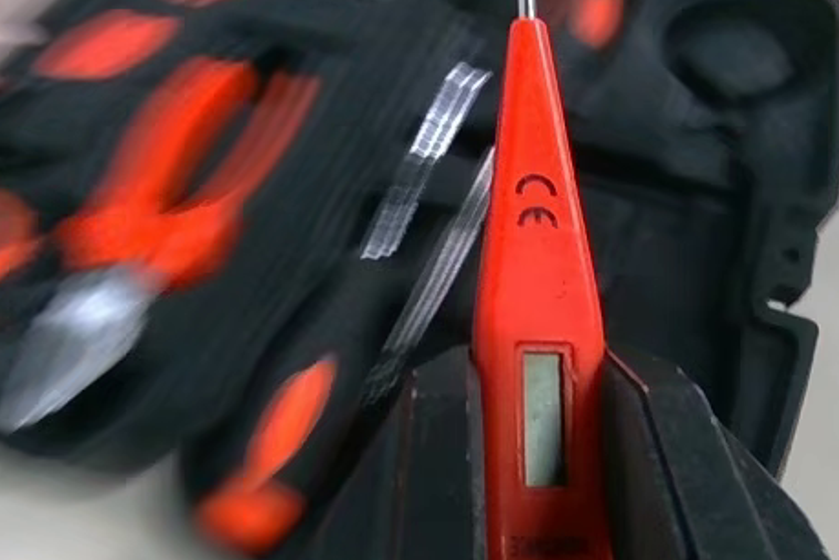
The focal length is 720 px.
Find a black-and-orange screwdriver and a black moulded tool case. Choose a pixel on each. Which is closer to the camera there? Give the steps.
Black-and-orange screwdriver: pixel (540, 350), depth ~ 8.8 cm
Black moulded tool case: pixel (706, 116), depth ~ 22.5 cm
Depths: 8.8 < 22.5
Closer: black-and-orange screwdriver
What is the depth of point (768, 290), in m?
0.18
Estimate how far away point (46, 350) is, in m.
0.19
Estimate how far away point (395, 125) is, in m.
0.22
